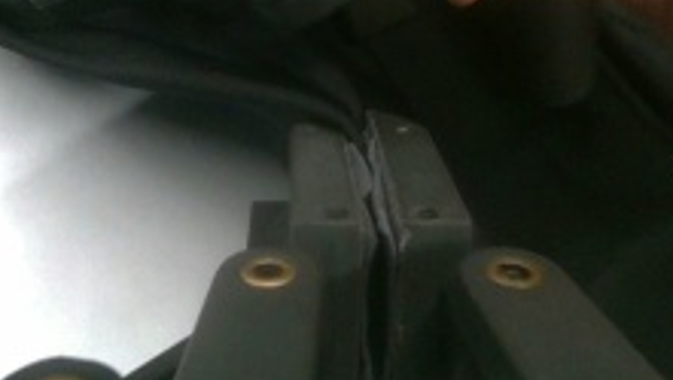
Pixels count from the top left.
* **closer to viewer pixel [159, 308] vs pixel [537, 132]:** pixel [159, 308]
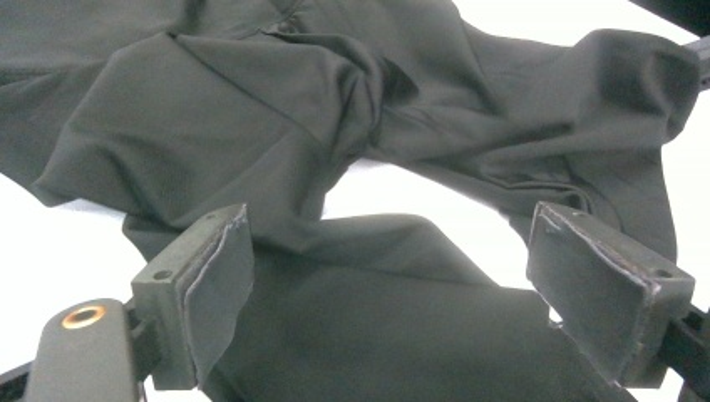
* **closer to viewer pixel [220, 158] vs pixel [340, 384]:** pixel [340, 384]
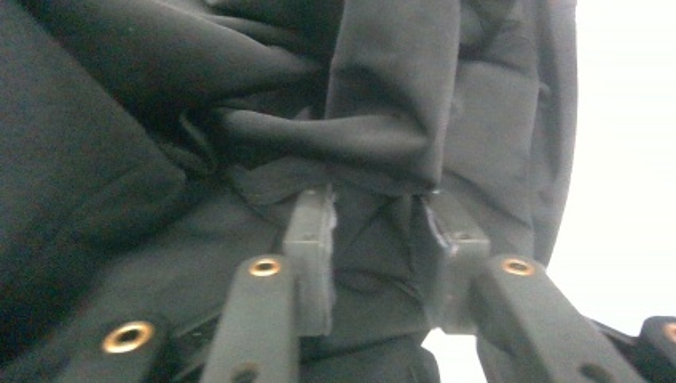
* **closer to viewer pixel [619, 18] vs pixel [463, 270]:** pixel [463, 270]
